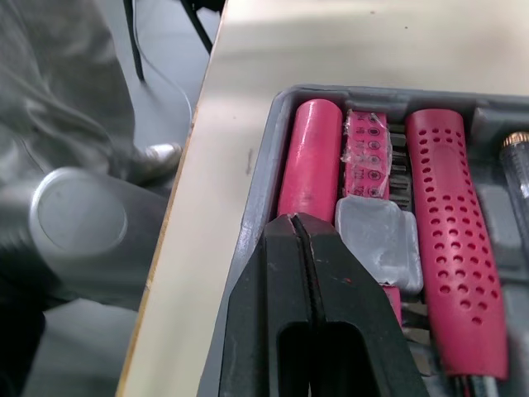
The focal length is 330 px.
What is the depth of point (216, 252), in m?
0.11
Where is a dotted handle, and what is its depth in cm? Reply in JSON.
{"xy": [450, 241], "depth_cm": 9.8}
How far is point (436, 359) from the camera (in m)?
0.09
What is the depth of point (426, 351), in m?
0.09
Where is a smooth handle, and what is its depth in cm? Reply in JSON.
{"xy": [310, 157], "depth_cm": 11.5}
